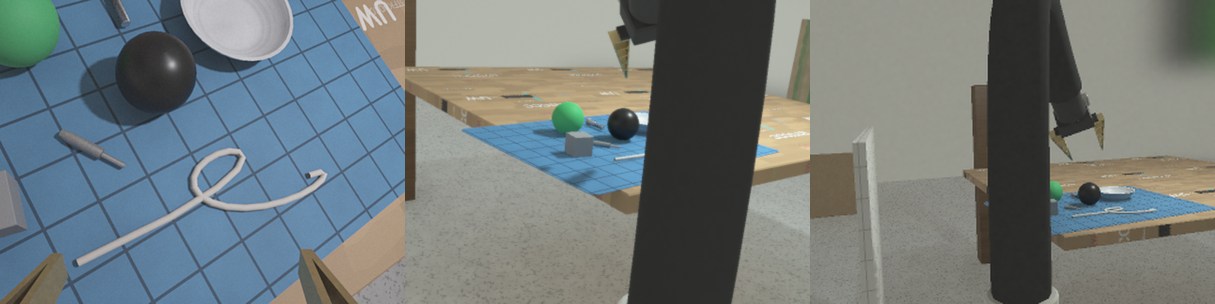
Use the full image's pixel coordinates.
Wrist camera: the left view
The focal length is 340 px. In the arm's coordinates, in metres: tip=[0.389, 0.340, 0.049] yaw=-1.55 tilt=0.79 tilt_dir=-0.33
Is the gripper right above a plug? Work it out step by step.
Plug: at (89, 147)
Spot straight below the gripper: (132, 262)
Error right in the picture ≈ -0.033 m
Error up in the picture ≈ 0.076 m
Picture right, in the arm's axes = (cos(yaw), sin(yaw)) = (cos(-1.55), sin(-1.55)) = (0.021, -1.000)
Picture up, in the arm's axes = (-sin(yaw), cos(yaw)) = (1.000, 0.021)
Move = error right * picture right + error up * picture up = -0.033 * (0.021, -1.000) + 0.076 * (1.000, 0.021) = (0.075, 0.035) m
Target = tip + move = (0.389, 0.340) + (0.075, 0.035) = (0.464, 0.375) m
Distance to move = sqrt(0.075^2 + 0.035^2) = 0.083 m
Lined up (within 0.02 m)? 0.083 >= 0.02, so no
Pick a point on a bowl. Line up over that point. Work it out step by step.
Bowl: at (241, 26)
Spot straight below the gripper: (132, 262)
Error right in the picture ≈ 0.087 m
Error up in the picture ≈ 0.202 m
Picture right, in the arm's axes = (cos(yaw), sin(yaw)) = (cos(-1.55), sin(-1.55)) = (0.021, -1.000)
Picture up, in the arm's axes = (-sin(yaw), cos(yaw)) = (1.000, 0.021)
Move = error right * picture right + error up * picture up = 0.087 * (0.021, -1.000) + 0.202 * (1.000, 0.021) = (0.204, -0.083) m
Target = tip + move = (0.389, 0.340) + (0.204, -0.083) = (0.593, 0.257) m
Distance to move = sqrt(0.204^2 + (-0.083)^2) = 0.220 m
Lined up before moving (within 0.02 m)? 0.220 >= 0.02, so no
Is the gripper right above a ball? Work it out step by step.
Ball: at (156, 72)
Spot straight below the gripper: (132, 262)
Error right in the picture ≈ 0.004 m
Error up in the picture ≈ 0.113 m
Picture right, in the arm's axes = (cos(yaw), sin(yaw)) = (cos(-1.55), sin(-1.55)) = (0.021, -1.000)
Picture up, in the arm's axes = (-sin(yaw), cos(yaw)) = (1.000, 0.021)
Move = error right * picture right + error up * picture up = 0.004 * (0.021, -1.000) + 0.113 * (1.000, 0.021) = (0.113, -0.002) m
Target = tip + move = (0.389, 0.340) + (0.113, -0.002) = (0.502, 0.338) m
Distance to move = sqrt(0.113^2 + (-0.002)^2) = 0.113 m
Lined up (within 0.02 m)? 0.113 >= 0.02, so no
